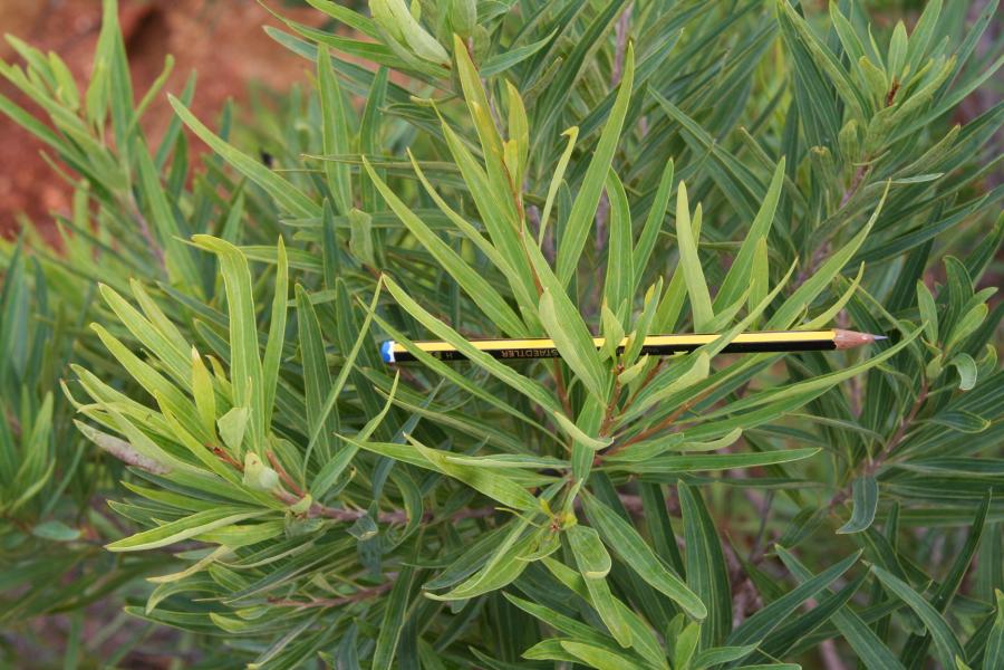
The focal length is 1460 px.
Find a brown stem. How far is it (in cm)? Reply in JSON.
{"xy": [887, 448], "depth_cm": 59.8}
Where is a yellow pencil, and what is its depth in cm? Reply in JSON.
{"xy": [648, 346], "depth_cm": 49.5}
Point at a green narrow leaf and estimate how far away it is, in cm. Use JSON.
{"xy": [594, 179], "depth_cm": 47.7}
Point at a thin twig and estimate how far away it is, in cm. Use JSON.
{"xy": [335, 600], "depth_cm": 59.4}
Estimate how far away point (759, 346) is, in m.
0.500
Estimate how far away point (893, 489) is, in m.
0.603
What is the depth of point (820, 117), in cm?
57.8
